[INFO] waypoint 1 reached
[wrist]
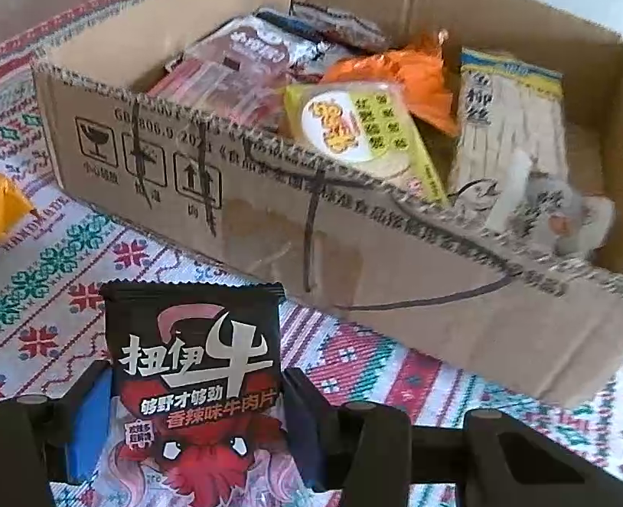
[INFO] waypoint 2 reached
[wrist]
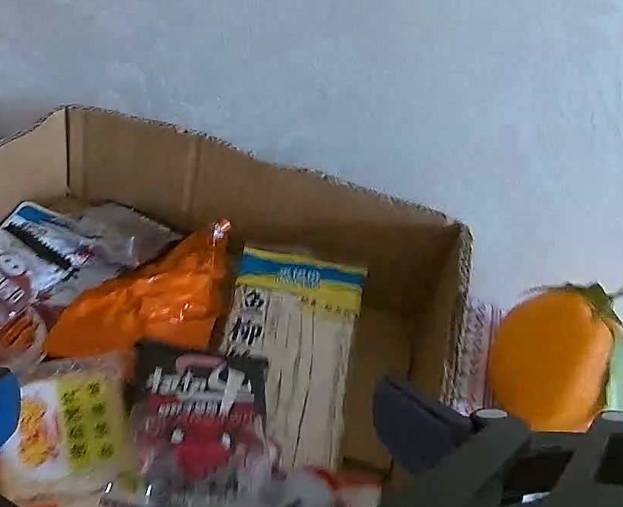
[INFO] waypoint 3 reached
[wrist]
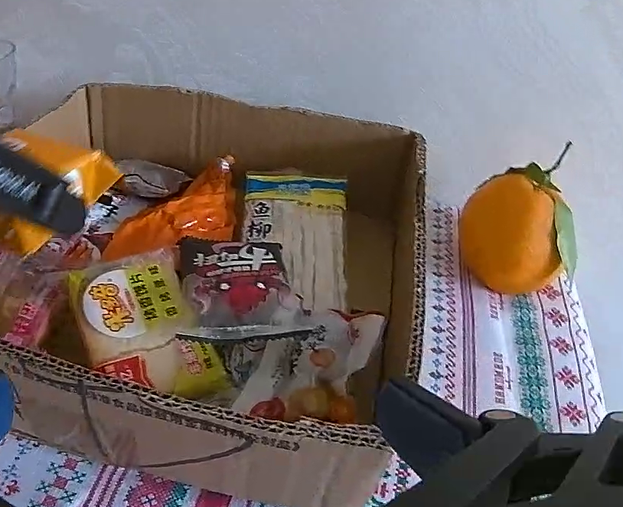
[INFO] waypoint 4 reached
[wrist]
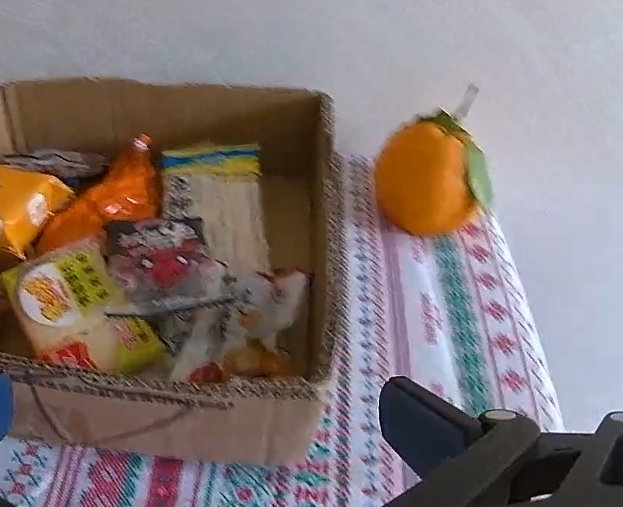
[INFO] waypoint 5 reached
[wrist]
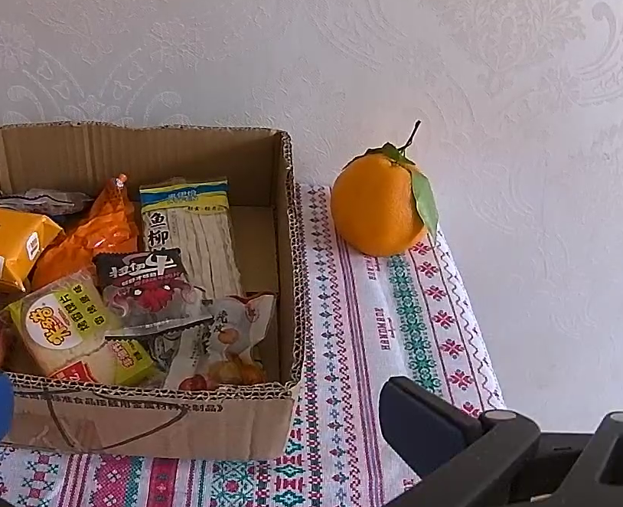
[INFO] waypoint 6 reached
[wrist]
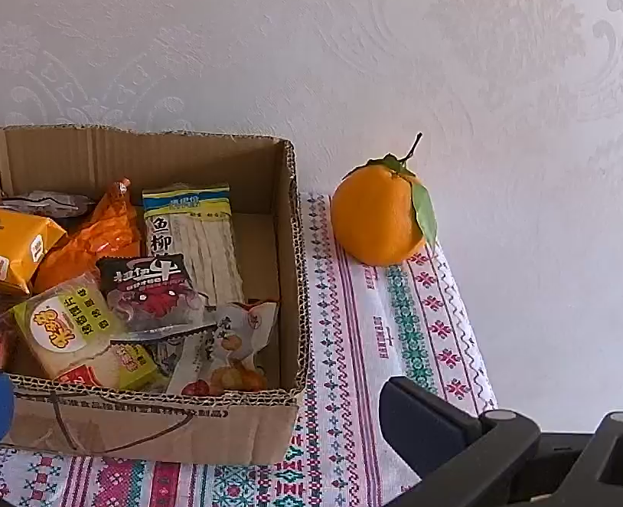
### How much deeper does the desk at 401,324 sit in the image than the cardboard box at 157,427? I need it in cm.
15.8 centimeters

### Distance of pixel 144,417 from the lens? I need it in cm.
25.2 centimeters

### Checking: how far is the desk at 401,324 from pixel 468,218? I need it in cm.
19.4 centimeters

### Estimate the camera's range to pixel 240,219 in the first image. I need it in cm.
20.1 centimeters

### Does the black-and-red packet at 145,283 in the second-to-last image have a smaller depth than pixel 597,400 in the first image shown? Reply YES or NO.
NO

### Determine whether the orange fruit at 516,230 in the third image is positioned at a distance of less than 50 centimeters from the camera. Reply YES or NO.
YES

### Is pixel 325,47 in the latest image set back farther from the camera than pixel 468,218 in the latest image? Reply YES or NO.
NO

